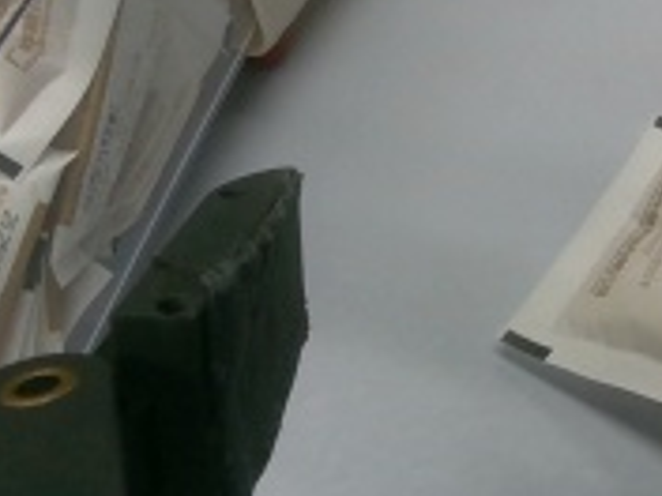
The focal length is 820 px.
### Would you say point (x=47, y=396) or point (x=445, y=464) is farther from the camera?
point (x=445, y=464)

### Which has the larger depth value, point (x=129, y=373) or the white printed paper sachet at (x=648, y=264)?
the white printed paper sachet at (x=648, y=264)

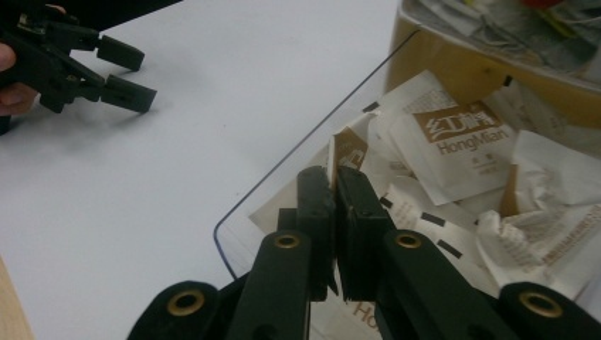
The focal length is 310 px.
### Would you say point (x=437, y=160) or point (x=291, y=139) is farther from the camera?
point (x=291, y=139)

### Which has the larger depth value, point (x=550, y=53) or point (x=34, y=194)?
point (x=34, y=194)

